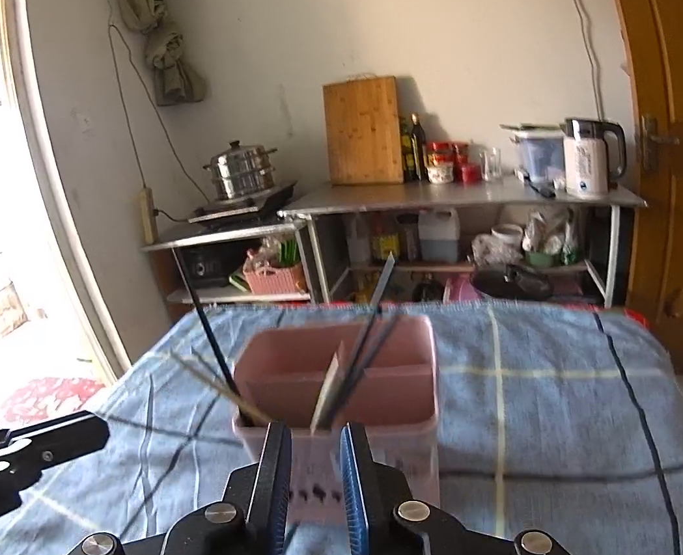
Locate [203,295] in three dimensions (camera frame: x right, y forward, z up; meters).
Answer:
(-0.575, 1.609, -0.065)

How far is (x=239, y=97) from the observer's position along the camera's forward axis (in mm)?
1685

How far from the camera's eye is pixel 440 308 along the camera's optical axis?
587 mm

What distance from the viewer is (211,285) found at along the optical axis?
163.7 centimetres

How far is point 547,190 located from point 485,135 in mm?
471

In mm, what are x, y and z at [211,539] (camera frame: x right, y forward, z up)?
(-24, 61, -49)

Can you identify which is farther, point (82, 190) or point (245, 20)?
point (245, 20)

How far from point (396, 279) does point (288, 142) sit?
774mm

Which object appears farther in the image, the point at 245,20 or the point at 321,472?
the point at 245,20

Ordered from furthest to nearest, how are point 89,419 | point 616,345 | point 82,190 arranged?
point 82,190 → point 616,345 → point 89,419

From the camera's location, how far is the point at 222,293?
1.574 meters

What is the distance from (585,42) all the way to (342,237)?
1.346 metres

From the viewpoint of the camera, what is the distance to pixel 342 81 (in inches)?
60.84

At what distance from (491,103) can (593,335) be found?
4.089 ft

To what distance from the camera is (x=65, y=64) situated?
110.7 centimetres

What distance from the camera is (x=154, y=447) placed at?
39.9cm

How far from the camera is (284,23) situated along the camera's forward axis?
1.493 metres

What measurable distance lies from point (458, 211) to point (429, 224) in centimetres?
14.9

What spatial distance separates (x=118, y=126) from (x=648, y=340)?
5.849 ft

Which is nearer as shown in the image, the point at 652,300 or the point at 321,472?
the point at 321,472

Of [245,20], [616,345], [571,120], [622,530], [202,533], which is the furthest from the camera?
[245,20]

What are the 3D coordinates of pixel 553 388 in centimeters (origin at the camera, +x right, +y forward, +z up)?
(23.9, 39.1, -11.5)

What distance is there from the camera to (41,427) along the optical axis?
147mm
